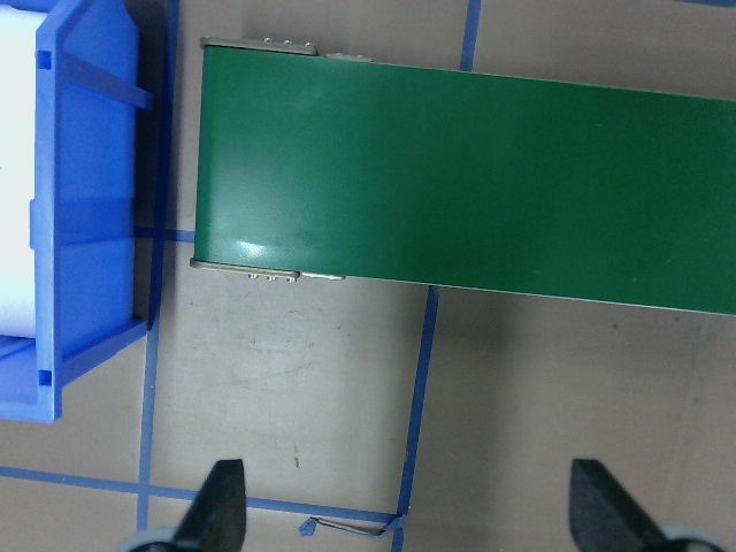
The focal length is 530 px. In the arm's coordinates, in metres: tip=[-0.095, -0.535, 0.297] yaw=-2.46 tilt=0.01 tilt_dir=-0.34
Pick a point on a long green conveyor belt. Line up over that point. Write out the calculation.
Long green conveyor belt: pixel (343, 167)
Going straight down, the gripper lands at: (389, 307)
Gap right in the image: about -0.032 m
Gap up in the image: about 0.114 m
Image right, in the arm's axes = (cos(yaw), sin(yaw)) = (cos(-2.46), sin(-2.46)) = (-0.777, -0.630)
Image up, in the arm's axes = (-sin(yaw), cos(yaw)) = (0.630, -0.777)
Move = gap right * image right + gap up * image up = -0.032 * (-0.777, -0.630) + 0.114 * (0.630, -0.777) = (0.097, -0.068) m
New position = tip + move = (-0.095, -0.535) + (0.097, -0.068) = (0.002, -0.603) m
Distance to move = sqrt(0.097^2 + (-0.068)^2) = 0.118 m
Lined up to begin with (within 0.02 m)? 0.118 >= 0.02, so no
